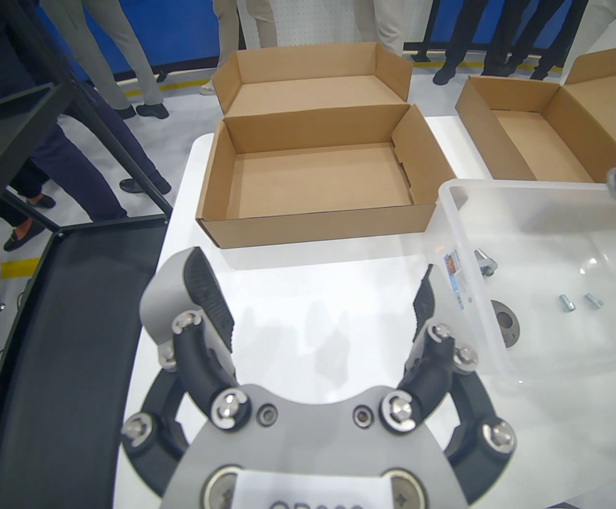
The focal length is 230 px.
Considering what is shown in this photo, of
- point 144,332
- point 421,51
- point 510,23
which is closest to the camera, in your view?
point 144,332

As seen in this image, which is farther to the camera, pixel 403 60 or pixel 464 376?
pixel 403 60

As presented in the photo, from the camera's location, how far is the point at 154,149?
129.1 cm

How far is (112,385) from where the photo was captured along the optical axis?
0.361m

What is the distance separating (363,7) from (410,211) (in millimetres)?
1587

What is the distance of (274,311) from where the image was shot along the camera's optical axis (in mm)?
277

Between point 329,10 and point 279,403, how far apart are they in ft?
7.008

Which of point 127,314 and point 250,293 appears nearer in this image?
point 250,293

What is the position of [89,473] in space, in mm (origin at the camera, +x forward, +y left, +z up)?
(294, 321, -318)

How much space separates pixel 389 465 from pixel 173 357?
0.254ft

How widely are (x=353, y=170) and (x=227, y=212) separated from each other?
0.704 ft

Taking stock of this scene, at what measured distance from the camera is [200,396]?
0.066 m

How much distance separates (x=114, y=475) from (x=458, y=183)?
591 millimetres

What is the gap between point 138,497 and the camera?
201mm

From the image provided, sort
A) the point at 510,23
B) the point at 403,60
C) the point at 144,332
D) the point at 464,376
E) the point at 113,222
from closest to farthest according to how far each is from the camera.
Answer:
the point at 464,376 < the point at 144,332 < the point at 403,60 < the point at 113,222 < the point at 510,23

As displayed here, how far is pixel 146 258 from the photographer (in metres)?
0.498

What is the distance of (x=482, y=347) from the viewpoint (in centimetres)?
18.7

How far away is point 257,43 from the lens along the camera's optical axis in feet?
4.937

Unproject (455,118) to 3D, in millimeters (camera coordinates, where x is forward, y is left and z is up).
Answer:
(450, -302, 280)

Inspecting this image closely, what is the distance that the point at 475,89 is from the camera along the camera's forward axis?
0.397 m

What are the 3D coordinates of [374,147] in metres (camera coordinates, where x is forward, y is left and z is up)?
(0.411, -0.121, 0.195)

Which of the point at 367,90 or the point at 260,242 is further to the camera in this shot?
the point at 367,90

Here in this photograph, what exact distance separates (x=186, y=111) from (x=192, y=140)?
1.075 ft
